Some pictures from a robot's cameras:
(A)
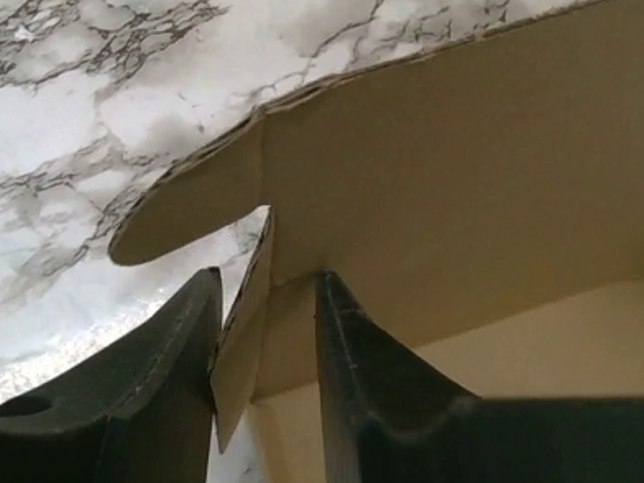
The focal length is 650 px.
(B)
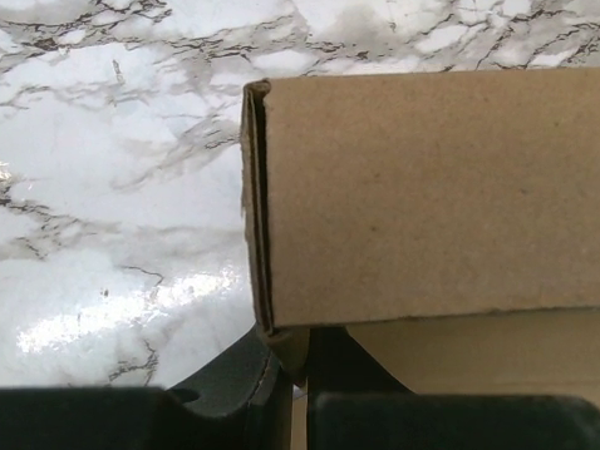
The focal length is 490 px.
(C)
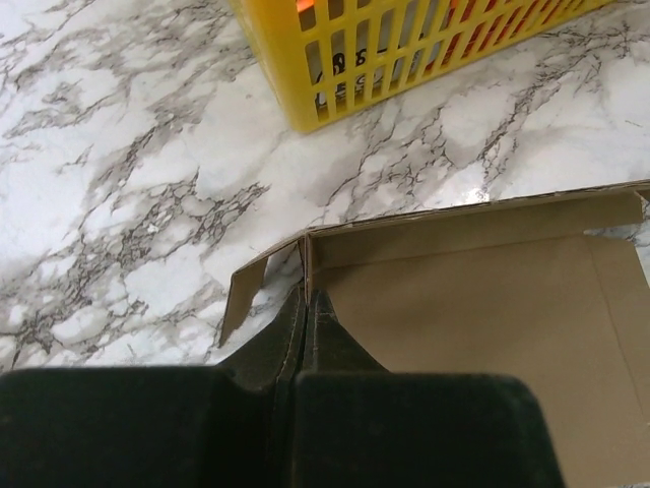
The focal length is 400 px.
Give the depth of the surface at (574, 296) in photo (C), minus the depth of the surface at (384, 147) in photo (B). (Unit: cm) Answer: 19.7 centimeters.
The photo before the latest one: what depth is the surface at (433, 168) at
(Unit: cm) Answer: 7.7 centimeters.
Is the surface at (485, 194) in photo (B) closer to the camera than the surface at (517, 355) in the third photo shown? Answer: Yes.
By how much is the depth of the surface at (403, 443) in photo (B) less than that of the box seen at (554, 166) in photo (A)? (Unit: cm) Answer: 13.2 centimeters.
